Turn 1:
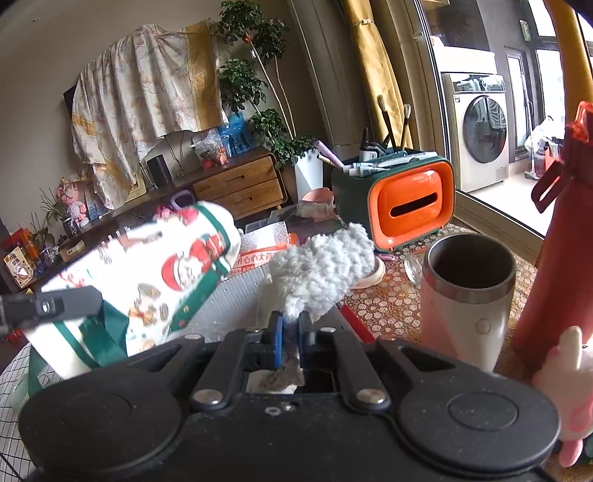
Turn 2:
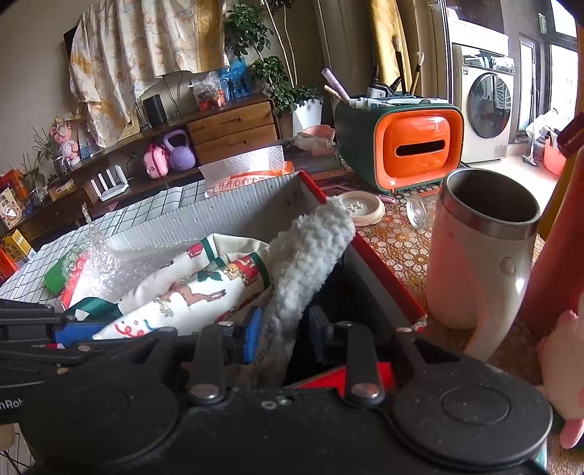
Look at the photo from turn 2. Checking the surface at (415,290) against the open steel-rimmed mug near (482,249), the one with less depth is the open steel-rimmed mug near (482,249).
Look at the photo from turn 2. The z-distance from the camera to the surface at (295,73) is 1.39 m.
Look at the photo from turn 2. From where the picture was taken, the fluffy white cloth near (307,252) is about 0.17 m away.
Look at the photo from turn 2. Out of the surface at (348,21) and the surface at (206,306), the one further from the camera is the surface at (348,21).
